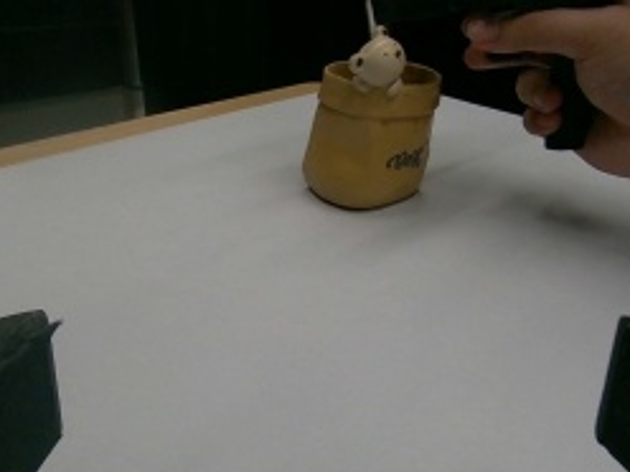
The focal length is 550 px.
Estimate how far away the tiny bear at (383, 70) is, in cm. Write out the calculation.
Real size ≈ 3.3 cm
Endpoints: (361, 48), (400, 88)
Size in the image = sqrt((400 - 361)^2 + (88 - 48)^2) = 56 px
Depth = focal length * real size / size in the image = 550 * 3.3 / 56 = 32.4 cm
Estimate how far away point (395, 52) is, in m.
0.301
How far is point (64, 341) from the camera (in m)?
0.245
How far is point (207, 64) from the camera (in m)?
1.850
